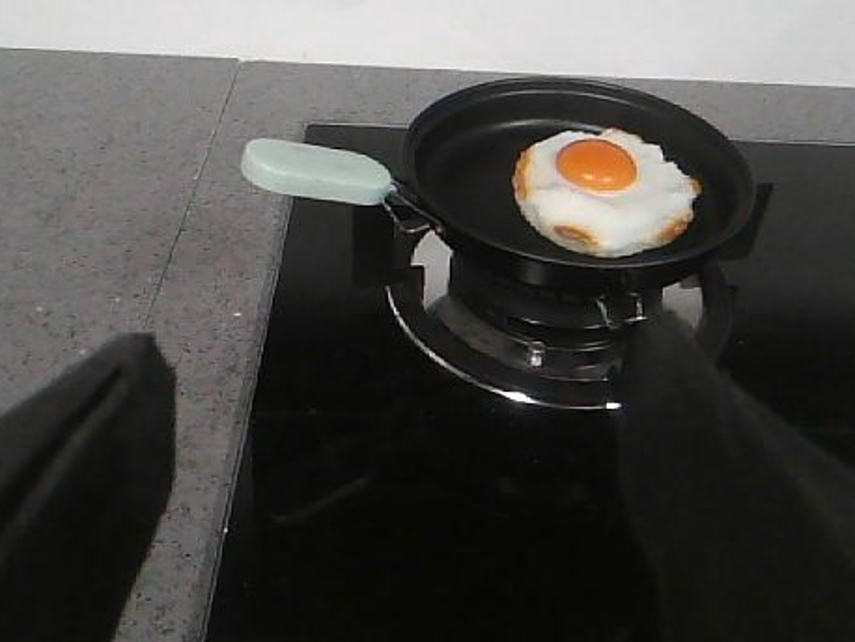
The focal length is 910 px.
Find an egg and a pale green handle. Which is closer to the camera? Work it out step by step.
Egg: at (600, 193), depth ≈ 43.8 cm
Pale green handle: at (290, 168), depth ≈ 36.9 cm
Depths: 36.9 < 43.8
Answer: pale green handle
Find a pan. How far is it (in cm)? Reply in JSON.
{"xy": [463, 144], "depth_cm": 47.9}
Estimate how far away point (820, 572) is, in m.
0.077
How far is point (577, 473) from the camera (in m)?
0.388
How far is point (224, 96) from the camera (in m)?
0.657
